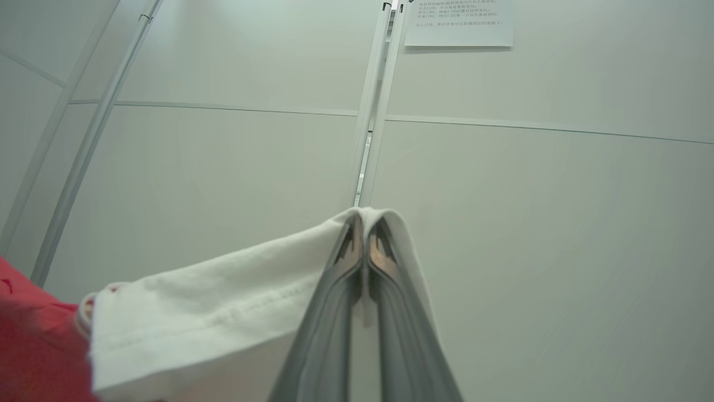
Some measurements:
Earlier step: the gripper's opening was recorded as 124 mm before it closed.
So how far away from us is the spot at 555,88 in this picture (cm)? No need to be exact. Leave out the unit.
72
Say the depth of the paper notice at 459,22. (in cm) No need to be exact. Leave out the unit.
83
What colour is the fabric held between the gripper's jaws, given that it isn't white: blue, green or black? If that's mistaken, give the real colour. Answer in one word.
White
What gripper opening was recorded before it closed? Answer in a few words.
124 mm
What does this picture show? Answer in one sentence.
A gripper holds a piece of white fabric in front of pale wall panels, with something red at the left edge and a sheet of paper on the wall above.
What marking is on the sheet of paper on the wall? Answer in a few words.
Lines of printed text
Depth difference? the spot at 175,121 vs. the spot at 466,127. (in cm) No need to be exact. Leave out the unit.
14
